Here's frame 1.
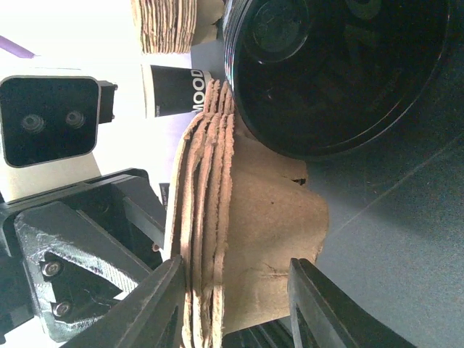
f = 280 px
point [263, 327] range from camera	34.0 centimetres
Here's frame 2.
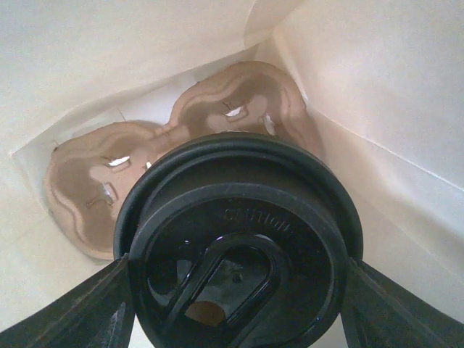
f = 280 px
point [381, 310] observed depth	6.6 centimetres
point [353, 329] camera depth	8.2 centimetres
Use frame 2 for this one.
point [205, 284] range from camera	8.6 centimetres
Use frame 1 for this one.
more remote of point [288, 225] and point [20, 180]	point [20, 180]
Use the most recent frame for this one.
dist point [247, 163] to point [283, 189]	1.6 centimetres
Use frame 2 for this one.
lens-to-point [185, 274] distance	8.8 centimetres
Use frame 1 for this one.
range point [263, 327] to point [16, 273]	28.9 centimetres
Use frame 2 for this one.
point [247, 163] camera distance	8.8 centimetres
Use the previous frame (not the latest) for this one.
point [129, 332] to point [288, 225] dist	6.9 centimetres
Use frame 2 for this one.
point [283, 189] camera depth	7.7 centimetres
